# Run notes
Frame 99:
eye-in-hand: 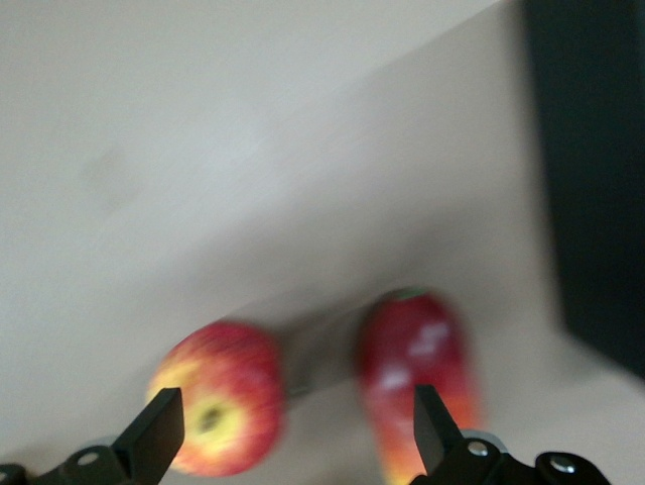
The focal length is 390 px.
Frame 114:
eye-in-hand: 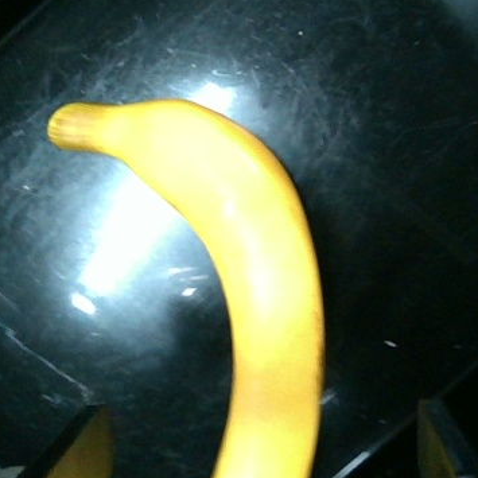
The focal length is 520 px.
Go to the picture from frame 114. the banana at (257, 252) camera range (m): 0.170
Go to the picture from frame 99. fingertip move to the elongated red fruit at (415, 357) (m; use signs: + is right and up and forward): [0.056, 0.004, 0.032]
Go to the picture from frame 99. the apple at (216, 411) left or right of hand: left
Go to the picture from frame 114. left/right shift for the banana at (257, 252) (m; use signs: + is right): -0.003
